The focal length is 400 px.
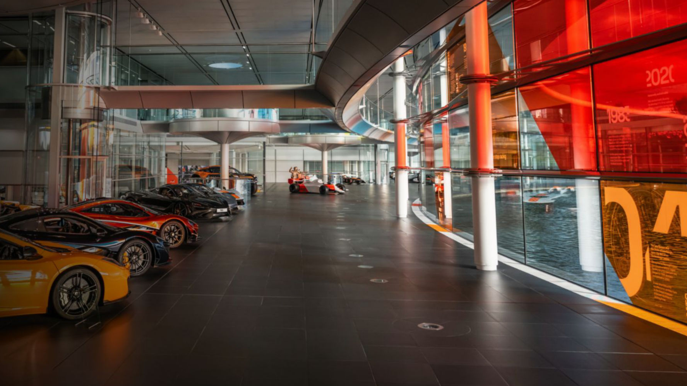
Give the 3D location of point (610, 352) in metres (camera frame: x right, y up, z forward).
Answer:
(2.93, -1.75, 4.45)

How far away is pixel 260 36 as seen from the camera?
20609 mm

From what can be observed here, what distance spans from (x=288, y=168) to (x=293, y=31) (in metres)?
39.0

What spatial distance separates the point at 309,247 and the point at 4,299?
6739 mm

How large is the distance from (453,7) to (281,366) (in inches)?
203

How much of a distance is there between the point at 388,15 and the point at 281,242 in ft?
22.0

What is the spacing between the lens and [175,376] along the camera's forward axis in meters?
3.70

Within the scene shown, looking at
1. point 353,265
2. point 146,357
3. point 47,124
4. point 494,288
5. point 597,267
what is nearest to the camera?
point 146,357

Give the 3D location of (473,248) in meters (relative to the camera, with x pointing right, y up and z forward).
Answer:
(3.39, -1.45, 10.59)

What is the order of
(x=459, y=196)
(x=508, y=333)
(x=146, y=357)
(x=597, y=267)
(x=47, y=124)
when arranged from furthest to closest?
(x=459, y=196) → (x=47, y=124) → (x=597, y=267) → (x=508, y=333) → (x=146, y=357)

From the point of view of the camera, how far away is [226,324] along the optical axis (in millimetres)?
5099

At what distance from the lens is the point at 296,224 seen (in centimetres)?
1502

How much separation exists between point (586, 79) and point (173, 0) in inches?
600

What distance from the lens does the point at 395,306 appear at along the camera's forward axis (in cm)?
596

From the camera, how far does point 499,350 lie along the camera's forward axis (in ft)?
14.6

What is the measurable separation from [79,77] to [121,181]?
6629 mm

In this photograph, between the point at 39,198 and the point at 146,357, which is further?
the point at 39,198

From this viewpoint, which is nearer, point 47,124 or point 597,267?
point 597,267

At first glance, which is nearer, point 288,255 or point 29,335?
point 29,335

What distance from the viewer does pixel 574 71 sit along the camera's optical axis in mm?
7556

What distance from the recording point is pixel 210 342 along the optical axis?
4.52 m

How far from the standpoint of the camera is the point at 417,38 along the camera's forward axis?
7251mm

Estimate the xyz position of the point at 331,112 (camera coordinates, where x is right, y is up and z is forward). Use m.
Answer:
(-0.55, 3.82, 19.13)
